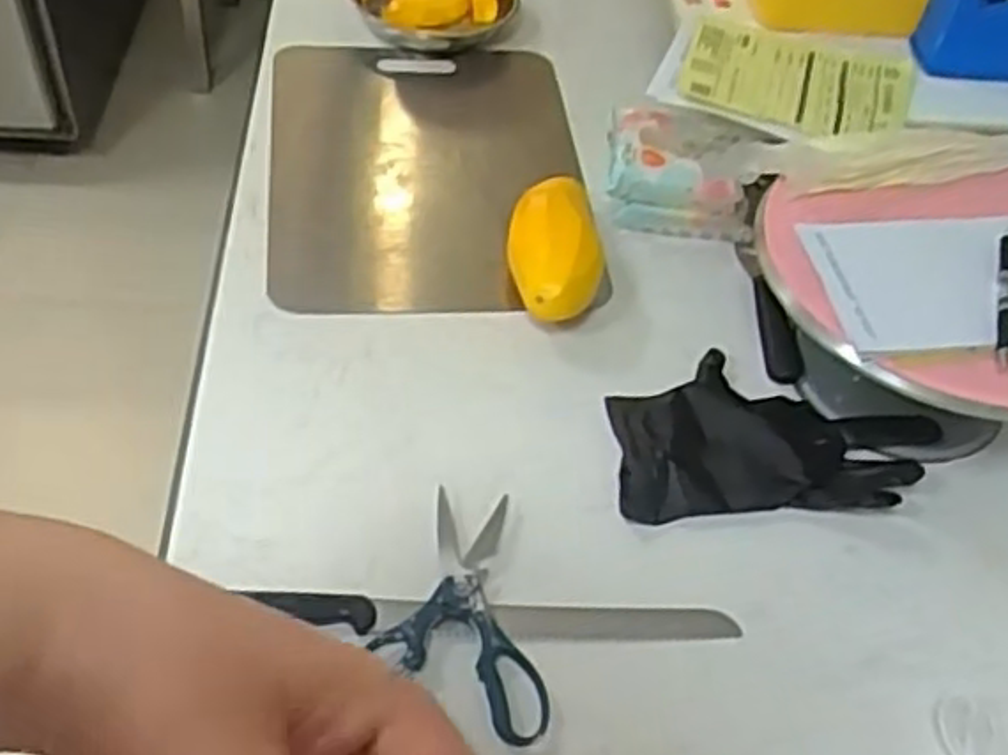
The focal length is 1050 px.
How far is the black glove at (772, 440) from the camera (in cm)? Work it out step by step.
Opposite edges: (619, 448), (938, 425)
Real span ≈ 24.3 cm
Span in the image = √((938 - 619)² + (448 - 425)²) = 320 px
Distance = focal length × real span / span in the image = 1050 × 24.3 / 320 = 79.7 cm
